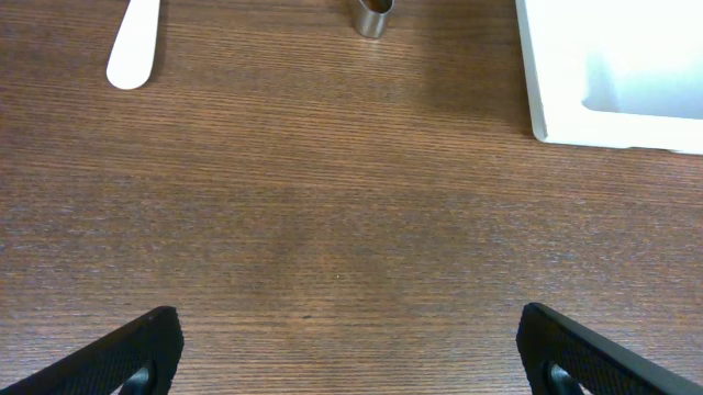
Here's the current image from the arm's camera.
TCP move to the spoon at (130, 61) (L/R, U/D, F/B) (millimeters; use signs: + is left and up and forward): 120, 55, 134
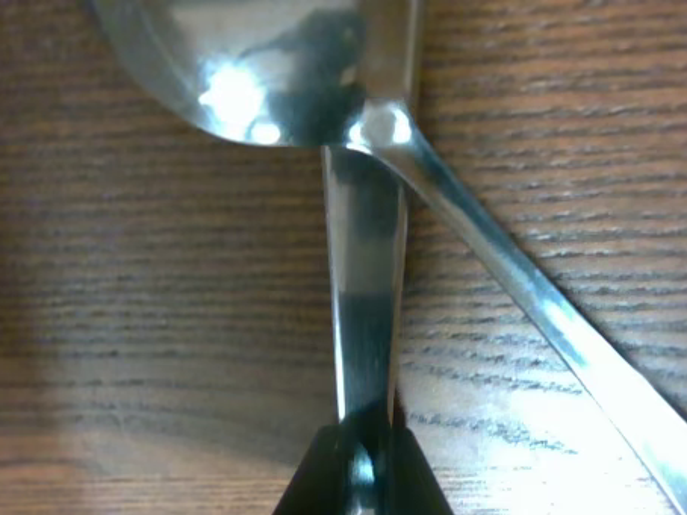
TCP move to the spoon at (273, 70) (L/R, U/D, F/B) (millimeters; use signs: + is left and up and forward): 13, 68, 7
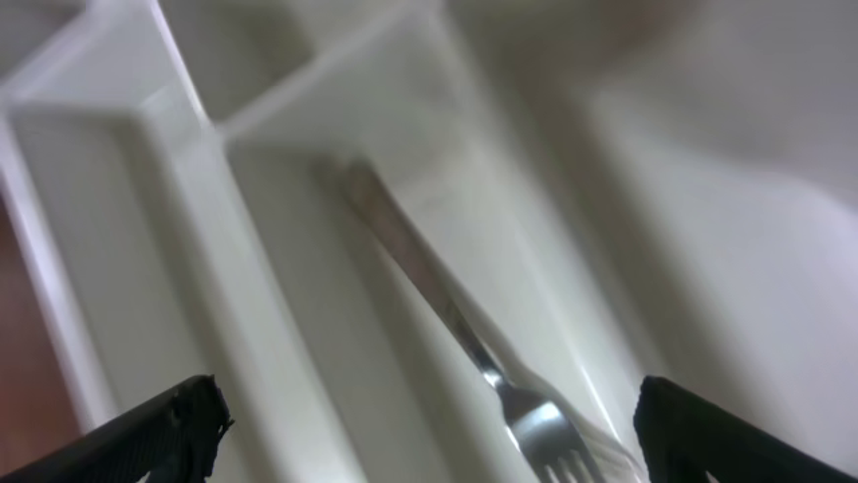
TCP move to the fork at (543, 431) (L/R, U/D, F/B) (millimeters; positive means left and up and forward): -50, -79, 62
